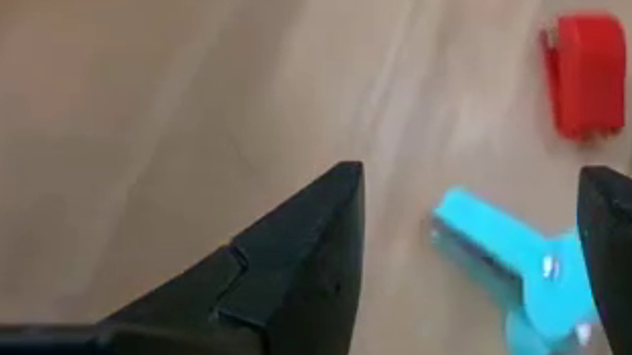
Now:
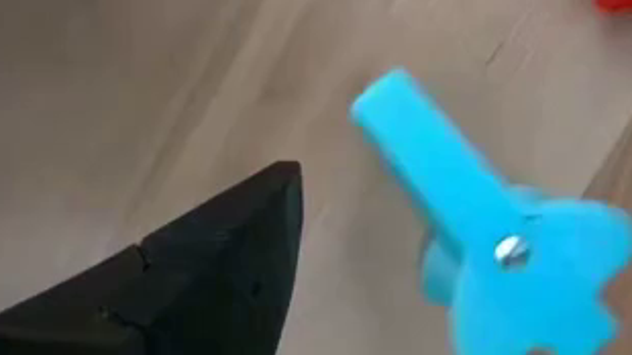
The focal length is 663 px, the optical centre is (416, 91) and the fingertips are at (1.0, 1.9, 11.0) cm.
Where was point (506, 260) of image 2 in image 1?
[551, 274]
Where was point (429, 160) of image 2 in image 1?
[487, 224]
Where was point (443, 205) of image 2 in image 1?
[502, 245]
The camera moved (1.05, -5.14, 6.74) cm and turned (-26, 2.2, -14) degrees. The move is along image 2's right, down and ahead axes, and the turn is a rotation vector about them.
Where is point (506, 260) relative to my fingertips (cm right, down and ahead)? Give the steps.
Match in image 1: (551, 274)
Lens distortion: small
Corrected for the turn = (551, 274) rotated by (26, -2.2, 14) degrees = (511, -7)
Disparity in y = -7 - 260 = -267 px
Pixels from centre = -7 - 91 = -98 px
Depth = (focal length × move down - pixels from centre × move ahead) / disparity = (663 × (-5.14) - (-98) × 6.74) / (-267) = (-3407.82 - (-660.52)) / (-267) = -2747.3 / (-267) = 10.3 cm
Right of the camera = (x - centre x) × depth / focal length = (506 - 416) × 10.3 / 663 = 1.4 cm
Down from the camera = (y - centre y) × depth / focal length = (260 - 91) × 10.3 / 663 = 2.6 cm
From the fingertips = (right, down, depth) - fingertips = (1.4, 2.6, 10.3) - (1.0, 1.9, 11.0) = (0.4, 0.7, -0.7) cm
Between the fingers? yes
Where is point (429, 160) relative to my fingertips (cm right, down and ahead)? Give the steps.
Match in image 1: (487, 224)
Lens distortion: small
Corrected for the turn = (487, 224) rotated by (26, -2.2, 14) degrees = (465, -69)
Disparity in y = -69 - 160 = -229 px
Pixels from centre = -69 - 91 = -160 px
Depth = (focal length × move down - pixels from centre × move ahead) / disparity = (663 × (-5.14) - (-160) × 6.74) / (-229) = (-3407.82 - (-1078.4)) / (-229) = -2329.42 / (-229) = 10.2 cm
Right of the camera = (x - centre x) × depth / focal length = (429 - 416) × 10.2 / 663 = 0.2 cm
Down from the camera = (y - centre y) × depth / focal length = (160 - 91) × 10.2 / 663 = 1.1 cm
From the fingertips = (right, down, depth) - fingertips = (0.2, 1.1, 10.2) - (1.0, 1.9, 11.0) = (-0.8, -0.8, -0.8) cm
Between the fingers? maybe
